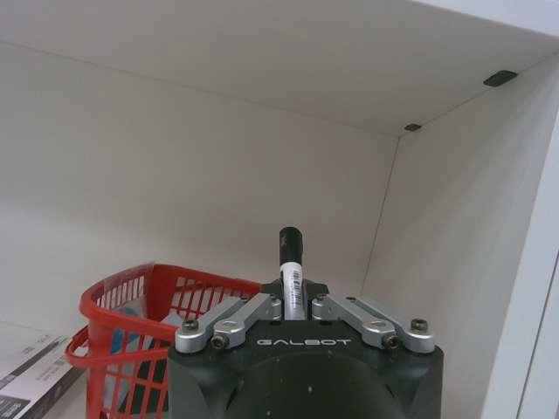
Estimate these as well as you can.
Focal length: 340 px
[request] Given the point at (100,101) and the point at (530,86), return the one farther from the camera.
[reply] The point at (100,101).
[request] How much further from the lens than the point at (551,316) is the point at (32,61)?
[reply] 22.7 cm.
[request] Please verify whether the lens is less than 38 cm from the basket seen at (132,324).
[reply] Yep.
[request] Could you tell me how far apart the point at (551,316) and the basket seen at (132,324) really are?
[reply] 24.2 cm.
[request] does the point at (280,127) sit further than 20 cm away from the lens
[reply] Yep.
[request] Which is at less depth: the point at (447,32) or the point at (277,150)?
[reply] The point at (447,32).
